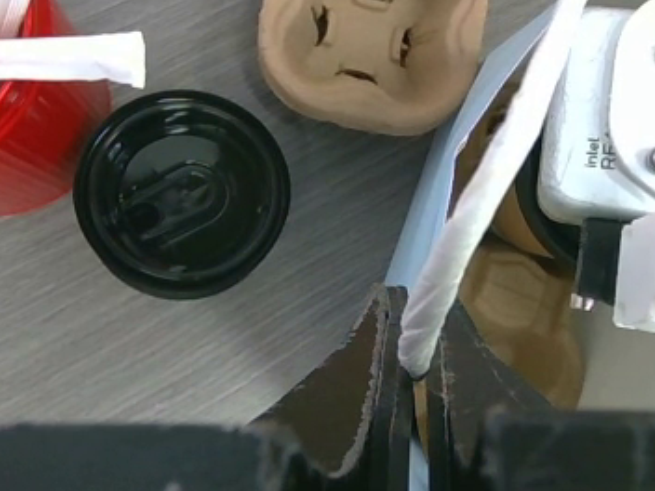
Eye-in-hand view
> Which has the larger depth value, the point at (x=294, y=93) or the point at (x=103, y=478)?
The point at (x=294, y=93) is farther.
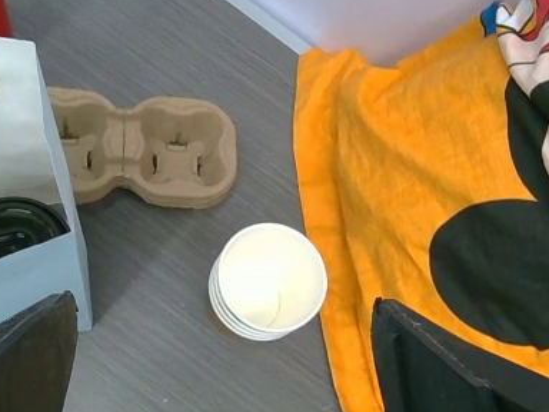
> Which has the larger depth value, the point at (x=352, y=344) or the point at (x=523, y=142)?
The point at (x=352, y=344) is farther.
